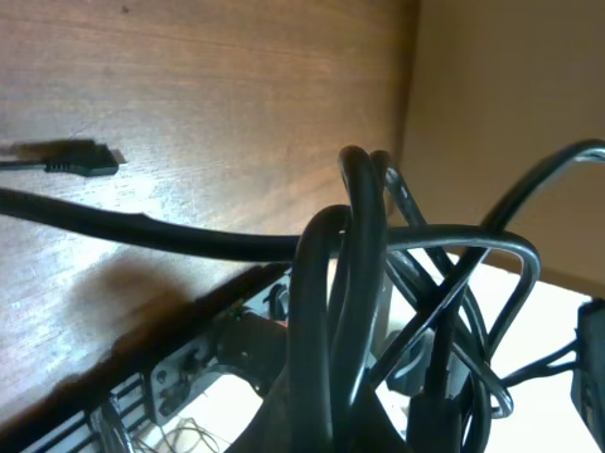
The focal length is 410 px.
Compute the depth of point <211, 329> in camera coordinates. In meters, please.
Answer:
0.392
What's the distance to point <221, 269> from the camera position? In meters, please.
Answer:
0.430
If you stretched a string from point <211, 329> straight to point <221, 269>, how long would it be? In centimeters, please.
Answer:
6.4
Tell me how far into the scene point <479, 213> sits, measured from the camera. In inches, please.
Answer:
30.8
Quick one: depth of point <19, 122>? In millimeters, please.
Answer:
243
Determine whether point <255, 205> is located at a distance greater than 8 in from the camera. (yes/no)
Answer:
Yes
